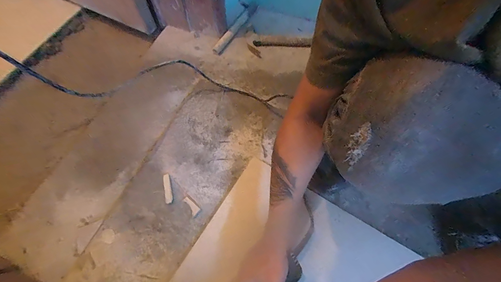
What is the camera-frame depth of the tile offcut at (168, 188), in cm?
53.2
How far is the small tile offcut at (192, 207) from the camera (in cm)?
51.8
